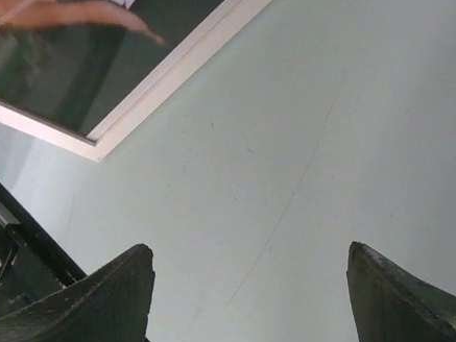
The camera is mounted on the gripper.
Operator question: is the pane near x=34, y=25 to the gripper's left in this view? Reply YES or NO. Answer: YES
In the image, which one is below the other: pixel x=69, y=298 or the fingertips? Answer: pixel x=69, y=298
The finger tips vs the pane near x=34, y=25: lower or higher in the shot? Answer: lower
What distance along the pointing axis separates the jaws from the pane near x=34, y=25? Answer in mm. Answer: 300mm
